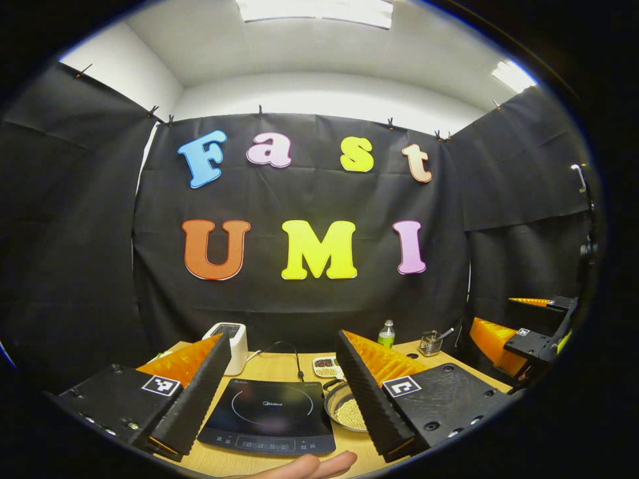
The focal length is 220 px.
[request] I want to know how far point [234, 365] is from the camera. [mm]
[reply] 517 mm
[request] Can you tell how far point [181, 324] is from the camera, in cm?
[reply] 76.1 cm
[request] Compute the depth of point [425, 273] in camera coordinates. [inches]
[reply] 37.9 in
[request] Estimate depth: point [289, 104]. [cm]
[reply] 106.8 cm
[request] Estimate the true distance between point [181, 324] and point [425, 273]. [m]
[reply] 1.213 m
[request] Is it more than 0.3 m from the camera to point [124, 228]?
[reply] yes
